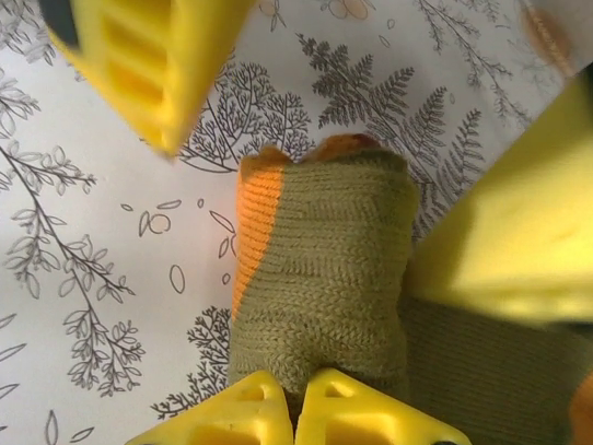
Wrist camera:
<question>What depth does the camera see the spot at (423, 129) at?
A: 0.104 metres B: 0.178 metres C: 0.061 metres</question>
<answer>B</answer>
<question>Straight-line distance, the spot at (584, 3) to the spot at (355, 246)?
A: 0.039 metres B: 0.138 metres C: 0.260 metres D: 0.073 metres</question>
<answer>C</answer>
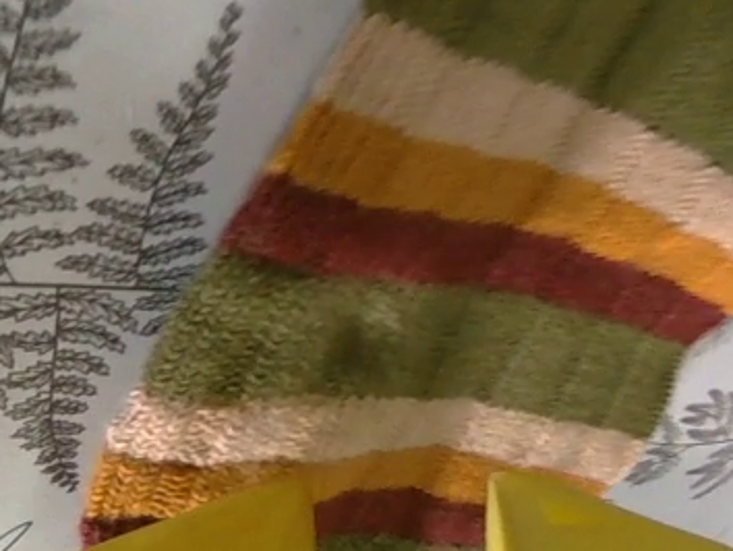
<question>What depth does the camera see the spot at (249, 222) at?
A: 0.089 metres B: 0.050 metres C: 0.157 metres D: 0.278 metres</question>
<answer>A</answer>
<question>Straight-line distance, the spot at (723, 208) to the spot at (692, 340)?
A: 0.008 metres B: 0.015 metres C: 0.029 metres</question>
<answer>C</answer>
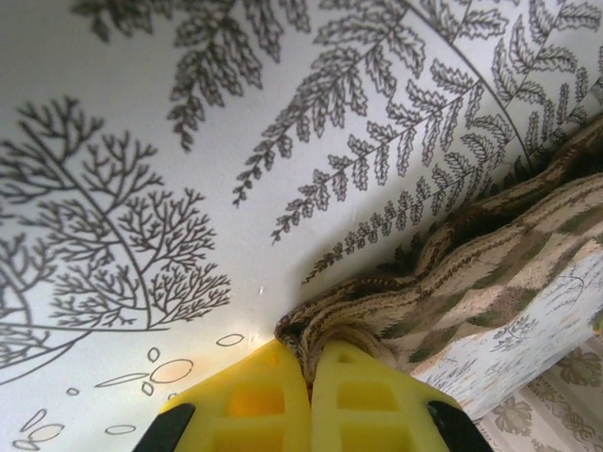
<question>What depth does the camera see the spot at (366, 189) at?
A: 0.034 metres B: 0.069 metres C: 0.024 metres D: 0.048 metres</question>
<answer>B</answer>
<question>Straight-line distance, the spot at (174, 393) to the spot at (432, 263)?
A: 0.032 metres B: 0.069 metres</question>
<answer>B</answer>
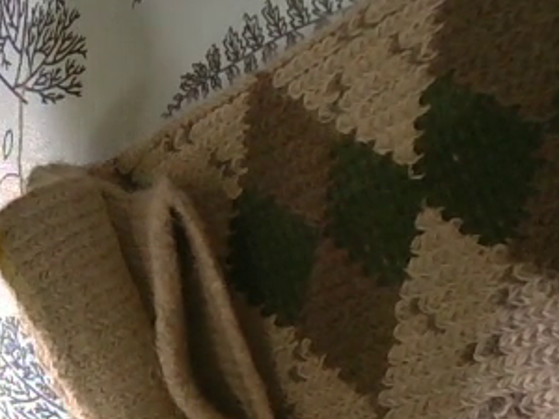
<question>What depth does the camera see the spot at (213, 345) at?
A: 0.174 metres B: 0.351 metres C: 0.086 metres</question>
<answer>C</answer>
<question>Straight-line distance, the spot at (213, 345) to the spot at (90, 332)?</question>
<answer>0.015 metres.</answer>
